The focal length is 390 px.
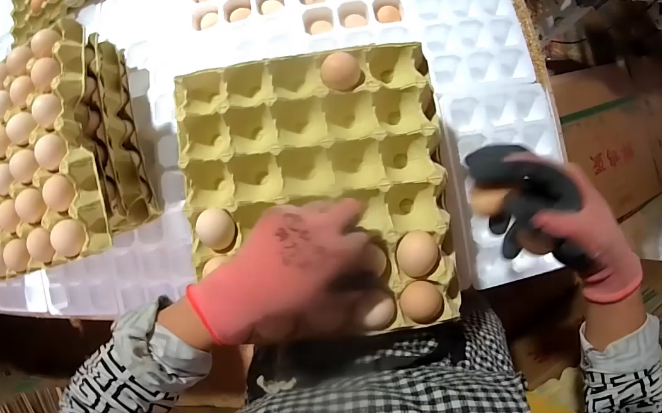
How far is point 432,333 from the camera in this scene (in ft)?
1.379

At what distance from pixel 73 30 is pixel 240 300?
1.266ft

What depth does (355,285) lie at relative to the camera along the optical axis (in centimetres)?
32.8

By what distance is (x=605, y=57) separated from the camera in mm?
1320

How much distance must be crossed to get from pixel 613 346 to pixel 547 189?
17.6 centimetres

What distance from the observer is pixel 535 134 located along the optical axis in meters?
0.548

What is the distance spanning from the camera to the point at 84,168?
349 millimetres

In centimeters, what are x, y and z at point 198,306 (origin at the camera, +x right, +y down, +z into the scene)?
(-10.0, 7.7, 27.4)

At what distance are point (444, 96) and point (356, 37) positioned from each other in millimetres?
163

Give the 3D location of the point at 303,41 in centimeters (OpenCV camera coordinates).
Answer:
(-4.4, -25.3, 55.7)

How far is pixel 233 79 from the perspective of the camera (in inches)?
15.28

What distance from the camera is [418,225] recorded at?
379 millimetres

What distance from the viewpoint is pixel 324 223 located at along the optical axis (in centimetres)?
30.1

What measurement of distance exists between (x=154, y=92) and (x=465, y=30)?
0.507 m

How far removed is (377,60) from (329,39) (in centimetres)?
20.3

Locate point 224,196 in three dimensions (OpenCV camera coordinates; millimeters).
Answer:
(-111, -10, 394)

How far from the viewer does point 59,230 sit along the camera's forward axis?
1.112 ft

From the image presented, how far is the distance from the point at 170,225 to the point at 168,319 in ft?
1.041
